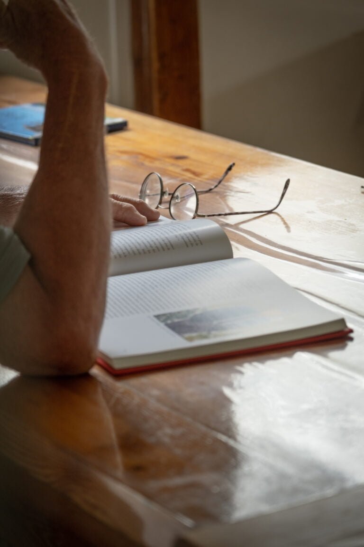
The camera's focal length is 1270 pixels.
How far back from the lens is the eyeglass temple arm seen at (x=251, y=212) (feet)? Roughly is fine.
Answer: 5 feet
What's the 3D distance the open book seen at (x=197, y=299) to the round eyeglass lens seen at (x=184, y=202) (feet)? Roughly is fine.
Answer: 1 foot
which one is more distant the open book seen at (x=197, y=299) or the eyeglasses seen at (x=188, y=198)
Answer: the eyeglasses
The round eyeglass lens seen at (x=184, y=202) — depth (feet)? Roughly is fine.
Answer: 5 feet
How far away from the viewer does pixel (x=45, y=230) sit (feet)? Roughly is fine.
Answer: 3 feet
